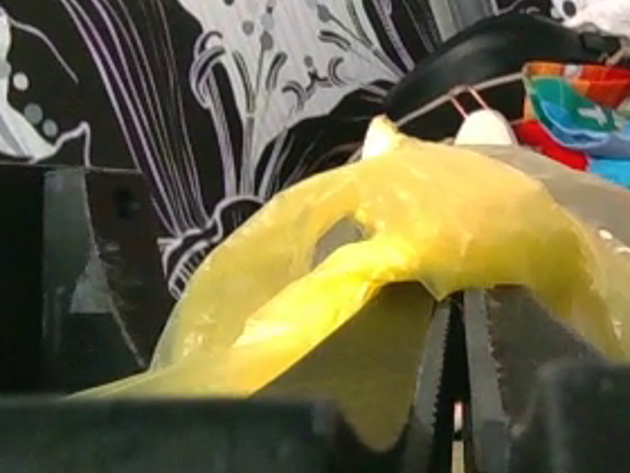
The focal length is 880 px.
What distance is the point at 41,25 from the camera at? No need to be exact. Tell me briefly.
About 62 cm from the camera.
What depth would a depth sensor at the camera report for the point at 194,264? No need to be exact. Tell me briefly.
Approximately 72 cm.
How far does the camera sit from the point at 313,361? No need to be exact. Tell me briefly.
Around 9 cm.
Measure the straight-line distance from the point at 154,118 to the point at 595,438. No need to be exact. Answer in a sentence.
I'd say 67 cm.
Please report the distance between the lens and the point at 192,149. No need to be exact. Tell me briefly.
71 cm.
